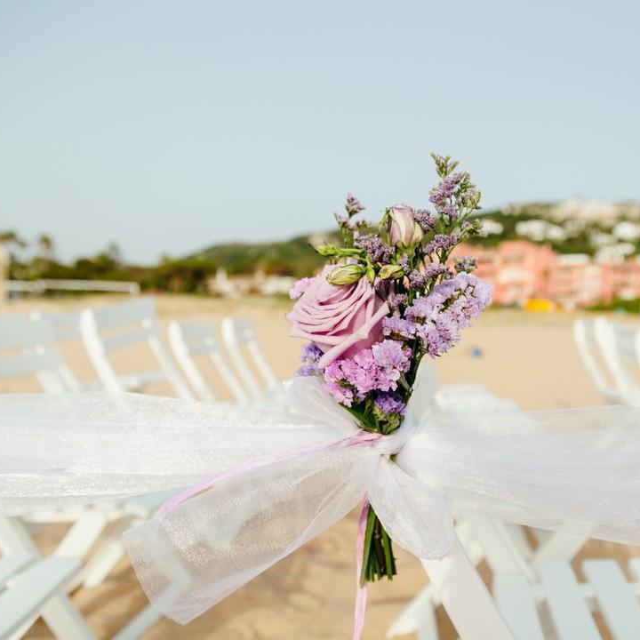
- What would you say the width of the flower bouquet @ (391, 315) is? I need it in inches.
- 4.9 inches
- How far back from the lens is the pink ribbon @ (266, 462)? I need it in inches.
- 23.6 inches
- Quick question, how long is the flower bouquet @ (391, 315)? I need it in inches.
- 12.1 inches
